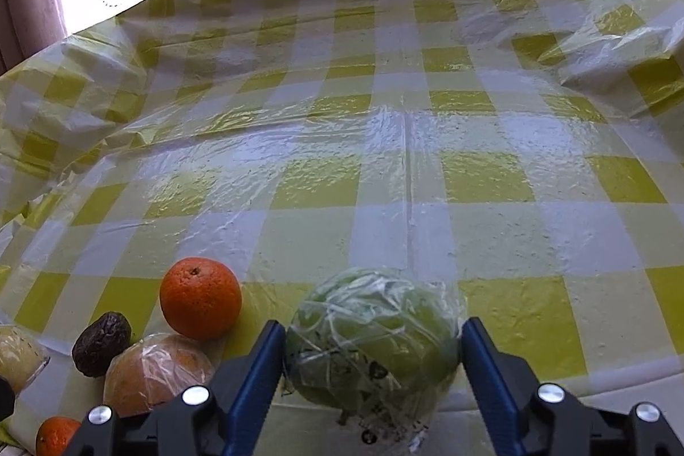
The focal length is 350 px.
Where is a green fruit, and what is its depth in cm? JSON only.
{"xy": [371, 338], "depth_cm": 9.6}
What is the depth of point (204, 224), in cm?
21.6
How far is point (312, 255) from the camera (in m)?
0.189
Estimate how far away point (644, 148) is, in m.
0.234
